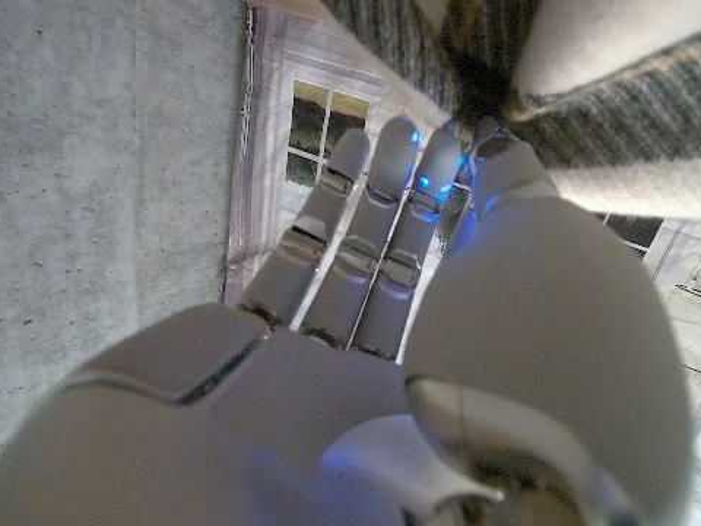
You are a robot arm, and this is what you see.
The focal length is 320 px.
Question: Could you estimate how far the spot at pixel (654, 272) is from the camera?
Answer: It's about 17.7 inches away.

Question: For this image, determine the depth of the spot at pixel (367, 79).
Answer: That's 24.3 inches.

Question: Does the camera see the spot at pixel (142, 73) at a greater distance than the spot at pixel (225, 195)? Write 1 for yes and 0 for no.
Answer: 0

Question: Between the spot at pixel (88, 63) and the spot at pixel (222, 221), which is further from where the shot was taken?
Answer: The spot at pixel (222, 221) is the more distant one.

